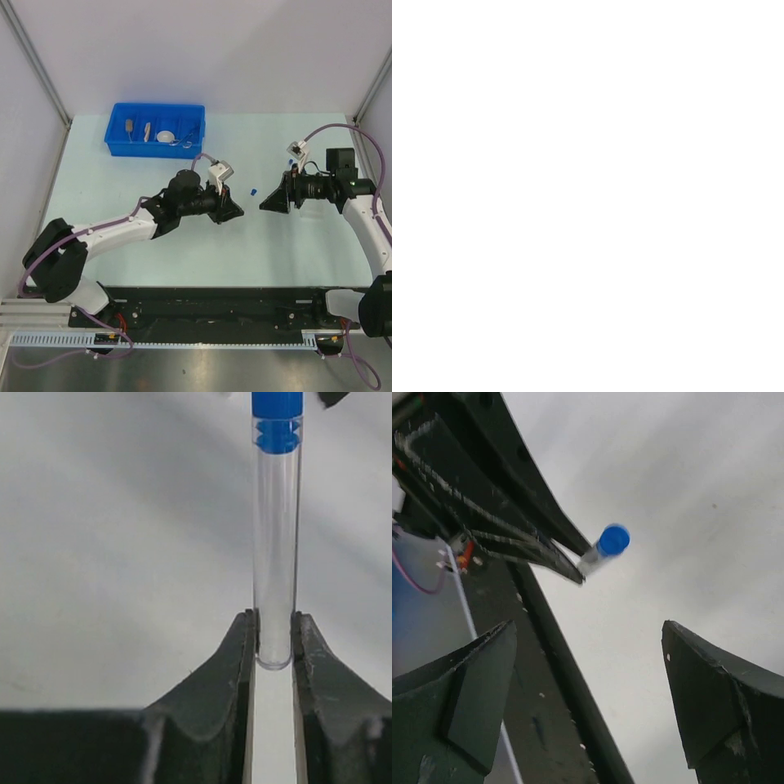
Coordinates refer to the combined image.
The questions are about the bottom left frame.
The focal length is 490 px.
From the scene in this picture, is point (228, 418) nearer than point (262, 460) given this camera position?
No

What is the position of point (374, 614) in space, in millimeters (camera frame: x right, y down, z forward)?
(137, 20, 361)

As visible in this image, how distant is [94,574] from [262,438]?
0.207 meters

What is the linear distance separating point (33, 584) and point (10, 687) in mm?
58

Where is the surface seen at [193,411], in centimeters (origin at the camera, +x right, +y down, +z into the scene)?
(-0.1, -13.2, 36.5)

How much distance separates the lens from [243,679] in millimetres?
94

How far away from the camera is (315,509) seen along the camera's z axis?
372mm

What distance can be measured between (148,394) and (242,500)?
101mm

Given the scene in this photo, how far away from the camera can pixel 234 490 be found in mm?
356

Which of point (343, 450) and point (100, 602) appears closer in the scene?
point (100, 602)

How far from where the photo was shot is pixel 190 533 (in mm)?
336

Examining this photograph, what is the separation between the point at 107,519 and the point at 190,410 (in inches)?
4.35

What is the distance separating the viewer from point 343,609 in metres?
0.354

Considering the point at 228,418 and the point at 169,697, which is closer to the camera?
the point at 169,697

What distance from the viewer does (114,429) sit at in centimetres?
34.3

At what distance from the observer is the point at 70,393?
0.341 metres

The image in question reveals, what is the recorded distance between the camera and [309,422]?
1.294 feet

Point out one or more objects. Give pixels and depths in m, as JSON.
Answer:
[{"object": "blue cap", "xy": [277, 397], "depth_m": 0.114}]
